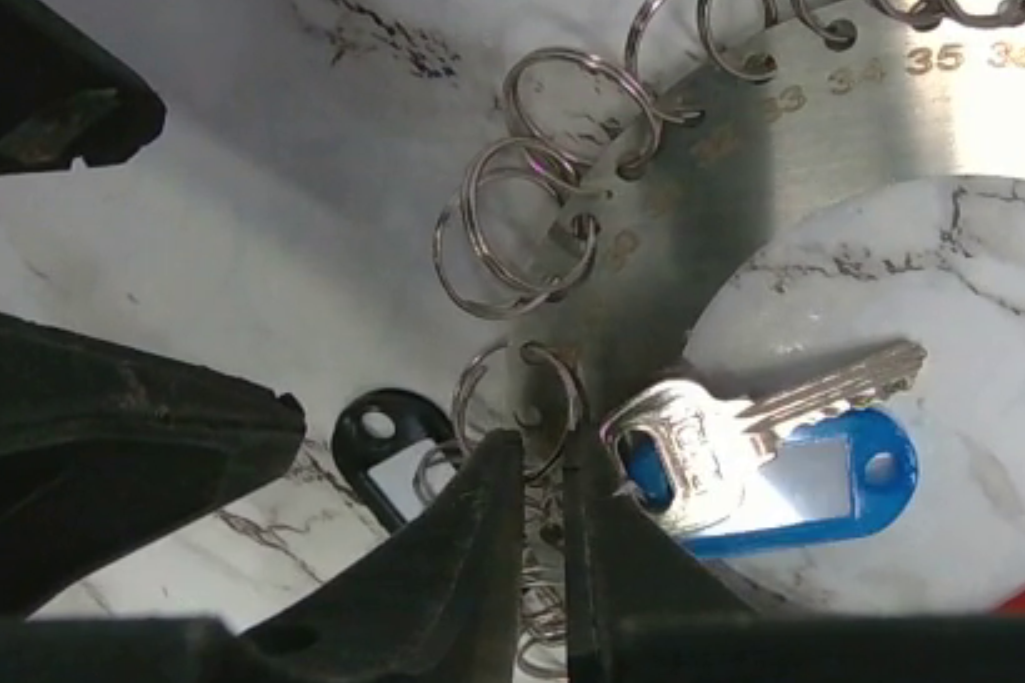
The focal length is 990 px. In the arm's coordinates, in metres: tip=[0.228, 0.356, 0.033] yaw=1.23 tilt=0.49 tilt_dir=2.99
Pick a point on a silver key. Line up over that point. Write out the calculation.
Silver key: pixel (711, 441)
Going straight down, the gripper lands at: (552, 412)
Offset right in the picture ≈ 0.026 m
Offset up in the picture ≈ -0.004 m
Picture right, in the arm's axes = (cos(yaw), sin(yaw)) = (cos(1.23), sin(1.23)) = (0.334, 0.942)
Picture up, in the arm's axes = (-sin(yaw), cos(yaw)) = (-0.942, 0.334)
Move = offset right * picture right + offset up * picture up = 0.026 * (0.334, 0.942) + (-0.004) * (-0.942, 0.334) = (0.012, 0.023) m
New position = tip + move = (0.228, 0.356) + (0.012, 0.023) = (0.240, 0.379) m
Distance to move = sqrt(0.012^2 + 0.023^2) = 0.026 m
Already lined up (within 0.02 m)? 0.026 >= 0.02, so no
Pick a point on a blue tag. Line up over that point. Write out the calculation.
Blue tag: pixel (838, 481)
Going straight down, the gripper lands at: (552, 412)
Offset right in the picture ≈ 0.048 m
Offset up in the picture ≈ -0.013 m
Picture right, in the arm's axes = (cos(yaw), sin(yaw)) = (cos(1.23), sin(1.23)) = (0.334, 0.942)
Picture up, in the arm's axes = (-sin(yaw), cos(yaw)) = (-0.942, 0.334)
Move = offset right * picture right + offset up * picture up = 0.048 * (0.334, 0.942) + (-0.013) * (-0.942, 0.334) = (0.028, 0.041) m
New position = tip + move = (0.228, 0.356) + (0.028, 0.041) = (0.256, 0.397) m
Distance to move = sqrt(0.028^2 + 0.041^2) = 0.050 m
Already lined up (within 0.02 m)? 0.050 >= 0.02, so no
